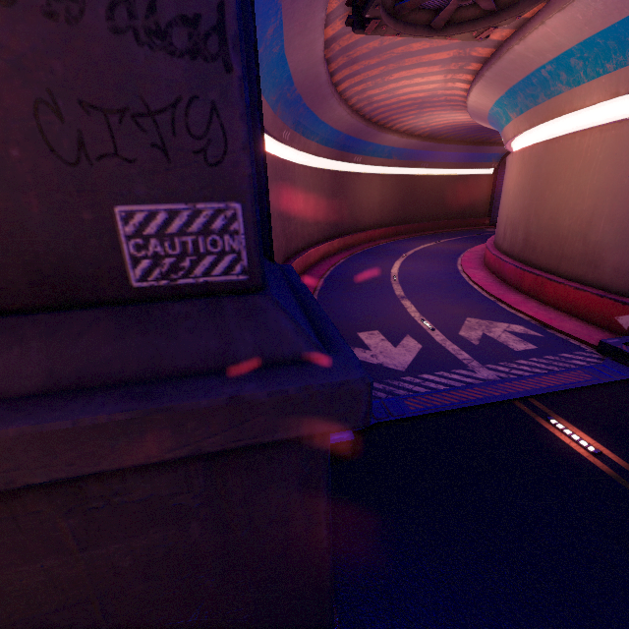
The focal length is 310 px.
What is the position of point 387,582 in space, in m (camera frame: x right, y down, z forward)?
(1.09, 3.99, 4.68)

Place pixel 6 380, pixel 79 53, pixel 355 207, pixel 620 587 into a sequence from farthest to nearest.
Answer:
pixel 355 207
pixel 620 587
pixel 6 380
pixel 79 53

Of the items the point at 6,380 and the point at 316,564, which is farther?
the point at 316,564

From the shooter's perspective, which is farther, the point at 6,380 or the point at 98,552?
the point at 98,552

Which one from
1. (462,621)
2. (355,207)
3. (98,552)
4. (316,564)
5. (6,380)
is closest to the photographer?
(6,380)

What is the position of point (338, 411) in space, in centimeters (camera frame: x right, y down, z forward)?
(18, 74, 240)

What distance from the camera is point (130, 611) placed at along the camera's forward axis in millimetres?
3047

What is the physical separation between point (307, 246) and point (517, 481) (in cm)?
2232

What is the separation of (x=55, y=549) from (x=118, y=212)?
9.27 ft

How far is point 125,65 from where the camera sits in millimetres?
2012

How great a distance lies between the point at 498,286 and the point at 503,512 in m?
15.7

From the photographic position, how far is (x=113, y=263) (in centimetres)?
238

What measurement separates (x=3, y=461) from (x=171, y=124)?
2451 millimetres

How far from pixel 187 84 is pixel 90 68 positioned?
57 centimetres

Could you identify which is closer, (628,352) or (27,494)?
(27,494)

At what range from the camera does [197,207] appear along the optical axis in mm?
2373

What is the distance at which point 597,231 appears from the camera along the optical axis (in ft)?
42.9

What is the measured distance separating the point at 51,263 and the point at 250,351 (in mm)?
1573

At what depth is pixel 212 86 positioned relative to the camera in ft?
7.03

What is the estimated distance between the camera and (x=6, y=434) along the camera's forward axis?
76.4 inches

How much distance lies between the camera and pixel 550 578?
15.3 ft

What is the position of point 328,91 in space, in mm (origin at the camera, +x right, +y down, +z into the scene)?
(813, -12696, 17938)

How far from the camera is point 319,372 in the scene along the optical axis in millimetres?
2391
